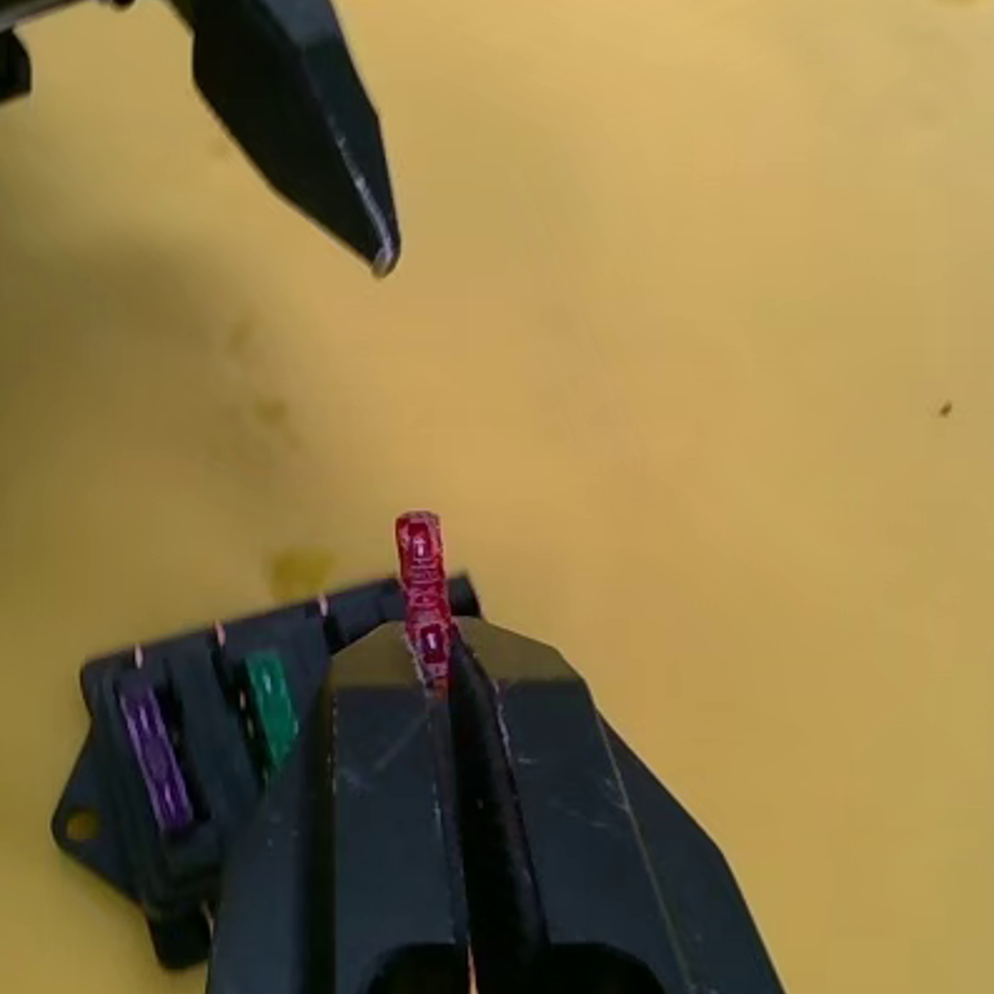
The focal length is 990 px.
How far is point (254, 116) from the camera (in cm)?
15.8
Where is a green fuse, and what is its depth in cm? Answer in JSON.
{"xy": [264, 692], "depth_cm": 16.5}
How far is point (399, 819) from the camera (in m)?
0.065
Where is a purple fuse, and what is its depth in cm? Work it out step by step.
Pixel: (136, 702)
Opposite edges: (134, 688), (180, 832)
Span in the image = √((180 - 134)² + (832 - 688)²) = 151 px
Real span ≈ 2.5 cm
Depth = focal length × real span / span in the image = 990 × 2.5 / 151 = 16.4 cm
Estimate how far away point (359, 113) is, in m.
0.149
